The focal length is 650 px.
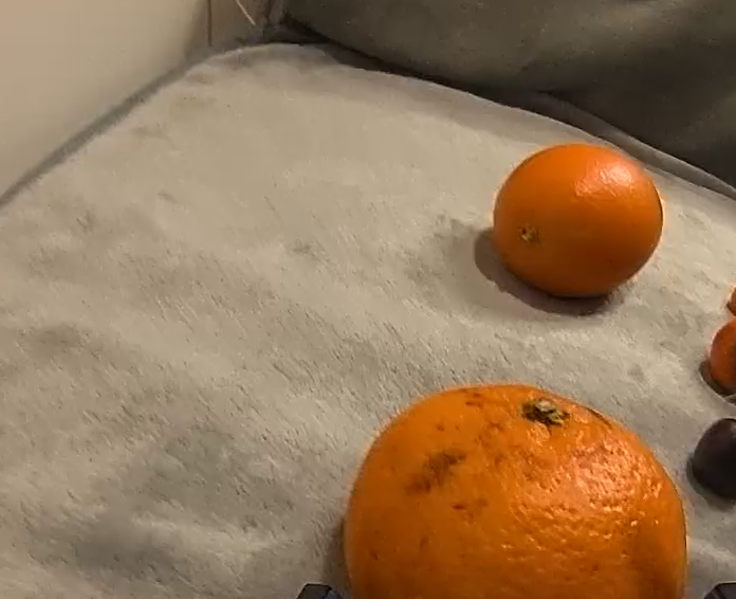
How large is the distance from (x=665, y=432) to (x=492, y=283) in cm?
8.7

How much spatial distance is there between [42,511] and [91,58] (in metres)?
0.232

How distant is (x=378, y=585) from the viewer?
0.108m

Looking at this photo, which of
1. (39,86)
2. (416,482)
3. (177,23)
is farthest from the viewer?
(177,23)

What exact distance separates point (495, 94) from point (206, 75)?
0.631ft

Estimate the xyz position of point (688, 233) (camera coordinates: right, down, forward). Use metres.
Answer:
(0.177, -0.043, 0.333)

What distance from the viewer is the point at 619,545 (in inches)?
3.89

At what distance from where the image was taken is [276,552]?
0.454 ft

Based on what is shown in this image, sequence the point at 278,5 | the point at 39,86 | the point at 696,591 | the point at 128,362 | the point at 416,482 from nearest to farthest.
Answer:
the point at 416,482, the point at 696,591, the point at 128,362, the point at 39,86, the point at 278,5

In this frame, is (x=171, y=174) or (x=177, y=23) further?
(x=177, y=23)

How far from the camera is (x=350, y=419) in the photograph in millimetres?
175

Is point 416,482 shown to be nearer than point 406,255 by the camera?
Yes

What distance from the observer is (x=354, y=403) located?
18.1cm

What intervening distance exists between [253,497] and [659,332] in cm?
17.8

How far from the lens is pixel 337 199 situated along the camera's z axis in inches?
10.75

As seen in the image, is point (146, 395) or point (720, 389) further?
point (720, 389)

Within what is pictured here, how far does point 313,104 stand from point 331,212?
0.117 metres

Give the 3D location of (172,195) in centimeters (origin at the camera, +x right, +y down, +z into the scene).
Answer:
(-7.9, -4.3, 25.3)

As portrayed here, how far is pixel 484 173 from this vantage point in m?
0.327

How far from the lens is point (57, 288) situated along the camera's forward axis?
0.197m

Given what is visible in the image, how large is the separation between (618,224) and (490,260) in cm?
5.4

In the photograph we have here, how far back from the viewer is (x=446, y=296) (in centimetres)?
23.1

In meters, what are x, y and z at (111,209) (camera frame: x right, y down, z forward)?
(-0.100, -0.038, 0.237)
